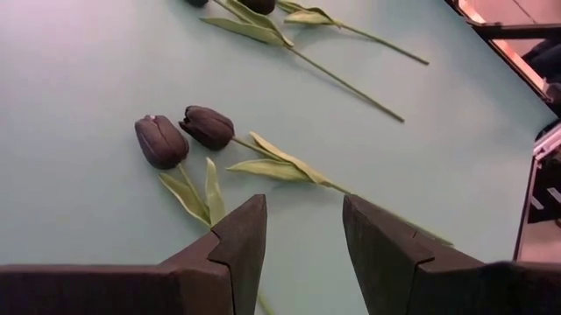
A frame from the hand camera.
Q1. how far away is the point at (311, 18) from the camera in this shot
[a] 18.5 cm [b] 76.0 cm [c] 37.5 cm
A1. c

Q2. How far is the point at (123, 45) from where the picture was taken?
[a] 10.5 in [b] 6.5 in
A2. a

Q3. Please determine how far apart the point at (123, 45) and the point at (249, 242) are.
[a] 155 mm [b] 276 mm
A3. b

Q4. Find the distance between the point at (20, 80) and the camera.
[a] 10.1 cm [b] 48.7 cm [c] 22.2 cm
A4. c

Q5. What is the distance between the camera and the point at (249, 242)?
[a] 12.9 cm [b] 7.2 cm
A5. b

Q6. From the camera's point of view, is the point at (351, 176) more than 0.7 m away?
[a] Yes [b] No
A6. b

